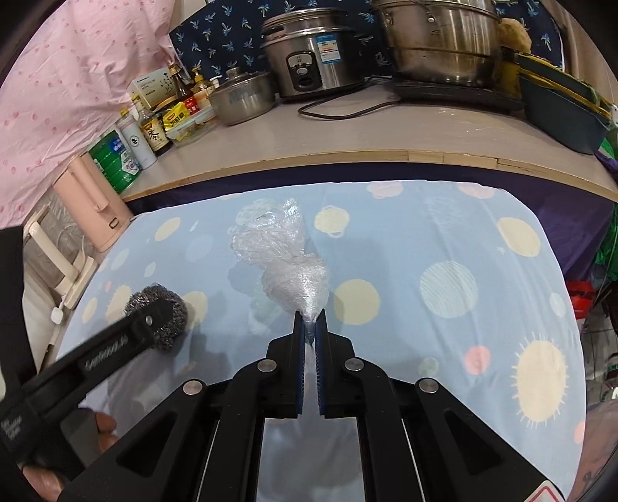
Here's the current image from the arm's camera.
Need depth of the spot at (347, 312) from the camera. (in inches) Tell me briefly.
It's roughly 6.4 in from the lens.
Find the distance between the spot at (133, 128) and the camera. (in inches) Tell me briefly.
It's about 19.5 in away.
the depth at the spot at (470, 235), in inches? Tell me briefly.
Looks like 7.0 in.
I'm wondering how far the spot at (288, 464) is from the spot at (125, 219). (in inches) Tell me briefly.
Somewhere around 24.6 in.
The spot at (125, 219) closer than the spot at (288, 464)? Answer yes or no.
no
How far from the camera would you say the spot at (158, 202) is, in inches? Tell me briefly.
Close to 17.4 in.
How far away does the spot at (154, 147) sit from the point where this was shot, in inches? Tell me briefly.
The camera is 23.8 in from the spot at (154, 147).
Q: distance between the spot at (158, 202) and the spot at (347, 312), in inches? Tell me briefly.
About 19.0 in.
